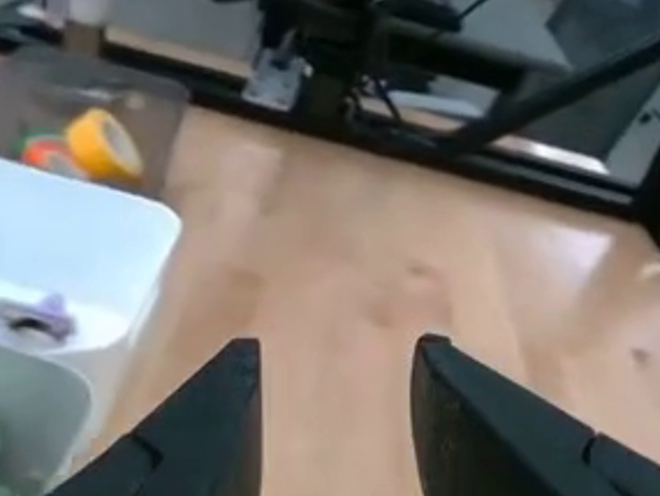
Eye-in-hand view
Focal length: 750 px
(1) Which is the far one, the spot at pixel column 415, row 179 or the spot at pixel column 487, row 321?
Solution: The spot at pixel column 415, row 179, by depth.
(2) i need the depth for the spot at pixel column 552, row 413
[m]
Solution: Somewhere near 0.083 m.
(3) Straight-line distance, the spot at pixel column 552, row 413 to the spot at pixel column 487, row 321? [m]
Solution: approx 0.488 m
